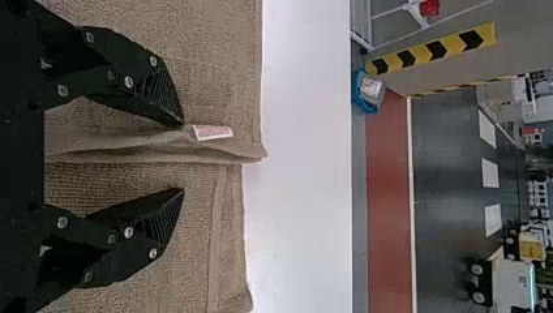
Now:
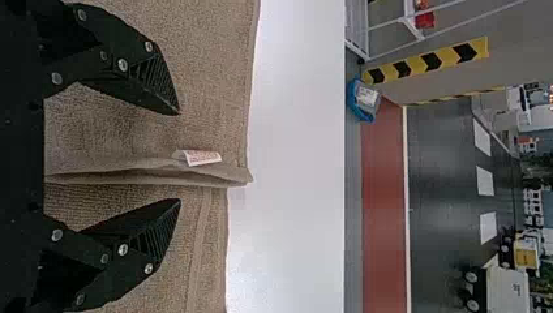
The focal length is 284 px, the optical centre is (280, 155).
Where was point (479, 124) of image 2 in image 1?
[484, 115]
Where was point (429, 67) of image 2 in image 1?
[434, 55]
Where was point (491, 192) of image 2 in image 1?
[495, 184]
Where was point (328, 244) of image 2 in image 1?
[338, 228]
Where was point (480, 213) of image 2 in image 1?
[485, 205]
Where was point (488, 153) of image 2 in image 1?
[493, 144]
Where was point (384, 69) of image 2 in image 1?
[387, 59]
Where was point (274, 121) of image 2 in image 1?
[281, 97]
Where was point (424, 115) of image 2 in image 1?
[429, 106]
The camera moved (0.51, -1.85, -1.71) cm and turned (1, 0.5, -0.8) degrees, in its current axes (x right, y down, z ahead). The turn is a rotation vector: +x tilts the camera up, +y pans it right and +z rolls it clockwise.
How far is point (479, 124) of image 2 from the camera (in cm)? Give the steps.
In image 1: (484, 115)
Lens distortion: small
Without the rotation = (484, 115) rotated by (-1, -0.5, 0.8) degrees = (480, 123)
Parallax in x = 480 - 479 = 1 px, too small to triangulate
Estimated depth ≈ 616.9 cm
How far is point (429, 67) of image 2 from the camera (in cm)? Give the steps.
In image 1: (434, 55)
Lens distortion: small
Without the rotation = (434, 55) rotated by (-1, -0.5, 0.8) degrees = (431, 63)
Parallax in y = 63 - 67 = -4 px, too small to triangulate
Estimated depth ≈ 185.6 cm
